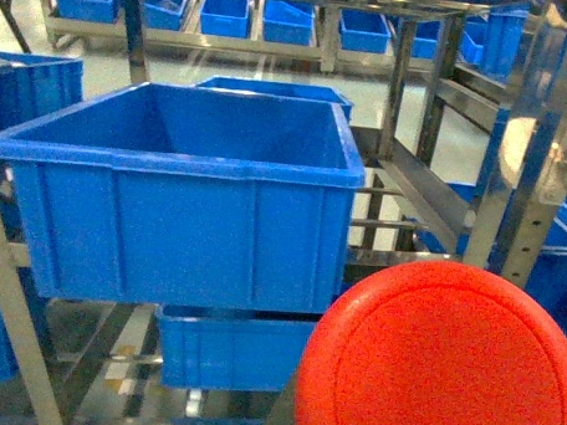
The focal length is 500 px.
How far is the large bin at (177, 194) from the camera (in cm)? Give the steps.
True span: about 32.5 cm
Opposite edges: (15, 184), (351, 206)
Span in pixels = sqrt((351 - 15)^2 + (206 - 184)^2) = 337 px
Depth = focal length * true span / span in pixels = 500 * 32.5 / 337 = 48.2 cm
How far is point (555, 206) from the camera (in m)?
0.74
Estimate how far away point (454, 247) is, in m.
0.83
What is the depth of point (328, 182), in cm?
48.7
